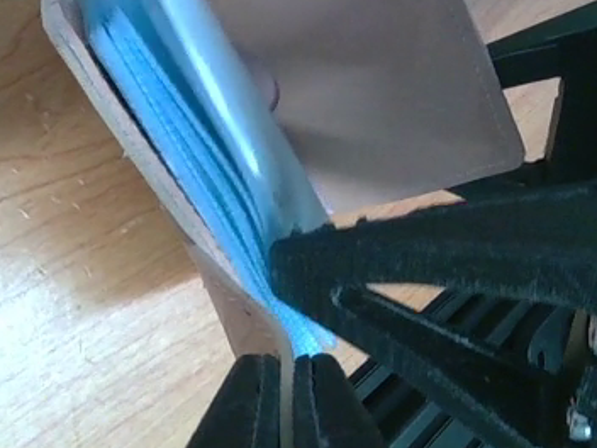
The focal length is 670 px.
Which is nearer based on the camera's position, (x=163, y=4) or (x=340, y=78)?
(x=163, y=4)

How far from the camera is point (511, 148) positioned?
0.532 feet

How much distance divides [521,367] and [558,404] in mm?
12

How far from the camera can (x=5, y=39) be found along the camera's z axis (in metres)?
0.146

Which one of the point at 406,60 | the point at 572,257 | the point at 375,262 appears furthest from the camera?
the point at 406,60

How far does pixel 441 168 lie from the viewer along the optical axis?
0.573 ft

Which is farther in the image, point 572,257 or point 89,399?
point 89,399

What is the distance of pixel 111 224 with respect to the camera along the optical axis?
0.569 feet

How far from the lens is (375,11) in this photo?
0.156m

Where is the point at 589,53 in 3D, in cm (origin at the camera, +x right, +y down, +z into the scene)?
(7.2, -4.2, 16.2)

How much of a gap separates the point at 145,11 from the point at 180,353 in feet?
0.368

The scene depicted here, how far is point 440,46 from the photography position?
0.158m

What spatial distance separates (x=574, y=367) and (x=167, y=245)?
10.9 cm

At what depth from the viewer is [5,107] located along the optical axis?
0.489 ft

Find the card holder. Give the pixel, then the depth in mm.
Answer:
(312, 0), 157 mm

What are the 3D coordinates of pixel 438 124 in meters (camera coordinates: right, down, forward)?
(0.036, -0.025, 0.169)

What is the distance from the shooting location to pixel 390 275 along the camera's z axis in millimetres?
125

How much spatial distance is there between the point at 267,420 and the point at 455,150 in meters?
0.111
